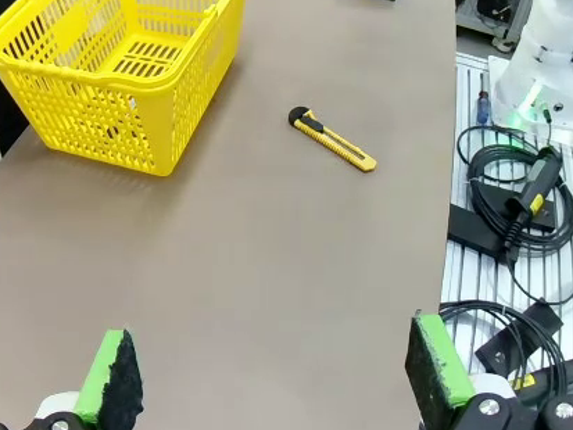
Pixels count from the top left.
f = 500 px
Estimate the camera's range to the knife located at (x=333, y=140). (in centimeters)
~66.2 centimeters.

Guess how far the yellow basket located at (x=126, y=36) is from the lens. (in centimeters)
~76.1 centimeters.

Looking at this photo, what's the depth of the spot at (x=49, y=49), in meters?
~0.586 meters.

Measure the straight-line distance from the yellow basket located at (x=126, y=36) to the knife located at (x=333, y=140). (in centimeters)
~39.1 centimeters.

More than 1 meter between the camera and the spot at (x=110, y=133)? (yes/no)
No.

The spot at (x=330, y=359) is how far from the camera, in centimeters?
~49.9 centimeters.

